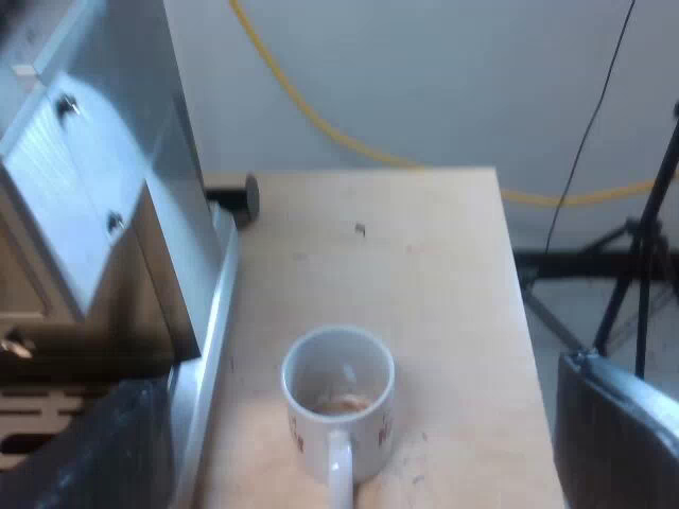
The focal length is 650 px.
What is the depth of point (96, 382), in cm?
51.3
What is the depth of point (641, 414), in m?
0.085
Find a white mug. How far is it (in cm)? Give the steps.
Pixel: (337, 370)
Edges: (289, 417), (393, 417)
Span in the image = 393 - 289 = 104 px
Real span: about 7.6 cm
Distance from the camera = focal length * real span / span in the image = 650 * 7.6 / 104 = 47.5 cm
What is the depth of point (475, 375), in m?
0.572
